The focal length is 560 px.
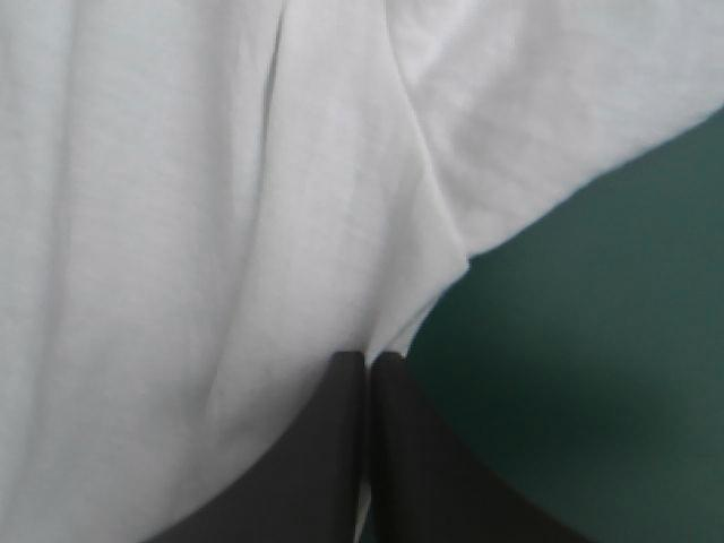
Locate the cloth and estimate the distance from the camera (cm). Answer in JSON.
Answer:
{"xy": [170, 227], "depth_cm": 12.7}

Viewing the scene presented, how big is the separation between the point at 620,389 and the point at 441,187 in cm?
5.8

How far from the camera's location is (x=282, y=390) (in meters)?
0.123

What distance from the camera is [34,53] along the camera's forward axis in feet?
0.426

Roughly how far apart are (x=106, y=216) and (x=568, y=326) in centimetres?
10.5

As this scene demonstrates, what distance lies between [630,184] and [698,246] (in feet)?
0.062

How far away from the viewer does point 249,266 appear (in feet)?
0.397

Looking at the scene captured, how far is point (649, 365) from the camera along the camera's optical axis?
12.0 cm

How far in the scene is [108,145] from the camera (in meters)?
0.126

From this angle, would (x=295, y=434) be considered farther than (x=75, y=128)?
No

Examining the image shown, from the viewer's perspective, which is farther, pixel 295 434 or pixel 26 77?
pixel 26 77

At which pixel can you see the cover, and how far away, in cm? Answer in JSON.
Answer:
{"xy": [306, 204], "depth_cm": 11.8}

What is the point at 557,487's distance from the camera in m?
0.123

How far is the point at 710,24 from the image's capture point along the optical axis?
0.351 ft

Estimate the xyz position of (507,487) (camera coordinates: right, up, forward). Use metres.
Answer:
(0.019, -0.031, 0.072)

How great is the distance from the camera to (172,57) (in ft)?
0.410

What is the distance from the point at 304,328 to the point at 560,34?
0.078 meters

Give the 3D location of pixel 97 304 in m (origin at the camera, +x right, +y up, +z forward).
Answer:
(-0.060, -0.014, 0.128)
